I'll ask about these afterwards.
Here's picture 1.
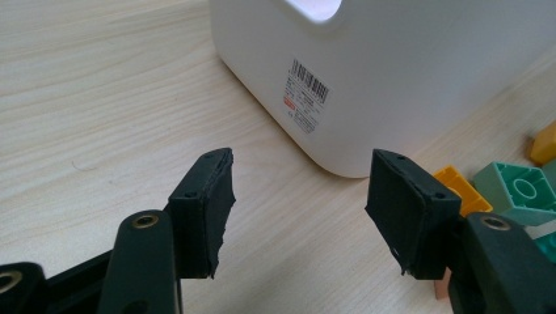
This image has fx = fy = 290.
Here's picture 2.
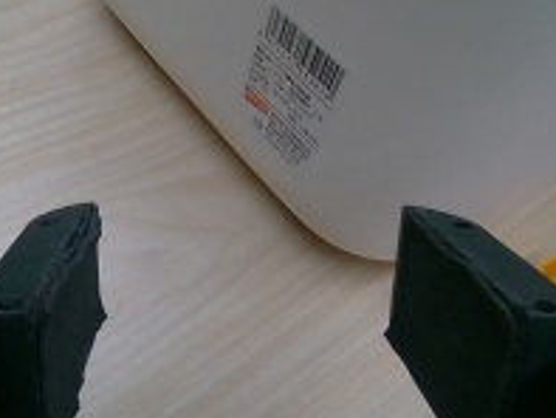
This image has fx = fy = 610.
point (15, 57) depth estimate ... 7.9 inches.
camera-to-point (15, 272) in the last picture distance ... 3.0 inches.
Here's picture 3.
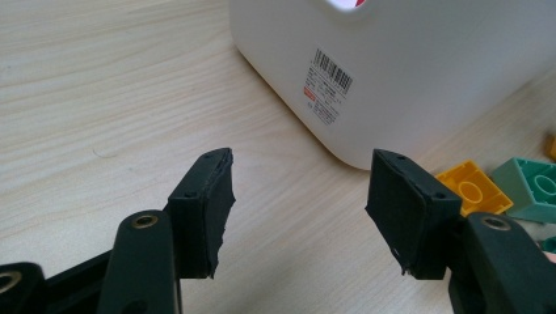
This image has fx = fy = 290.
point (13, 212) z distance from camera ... 5.4 inches.
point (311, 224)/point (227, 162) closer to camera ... Point (227, 162).
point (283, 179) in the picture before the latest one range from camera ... 6.7 inches.
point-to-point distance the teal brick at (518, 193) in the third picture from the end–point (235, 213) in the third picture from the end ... 6.4 inches.
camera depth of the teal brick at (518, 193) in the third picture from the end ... 6.4 inches.
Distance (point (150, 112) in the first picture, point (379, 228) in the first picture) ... 6.2 inches.
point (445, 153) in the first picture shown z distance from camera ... 8.0 inches.
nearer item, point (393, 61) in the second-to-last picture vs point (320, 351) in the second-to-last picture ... Point (393, 61) in the second-to-last picture.
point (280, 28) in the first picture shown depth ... 5.2 inches.
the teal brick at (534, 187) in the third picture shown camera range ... 6.4 inches.
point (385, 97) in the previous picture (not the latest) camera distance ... 5.2 inches.
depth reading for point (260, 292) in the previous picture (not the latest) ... 6.7 inches.
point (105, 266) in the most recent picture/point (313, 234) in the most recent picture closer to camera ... Point (105, 266) in the most recent picture.
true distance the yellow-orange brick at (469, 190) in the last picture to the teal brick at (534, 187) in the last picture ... 1.7 inches.
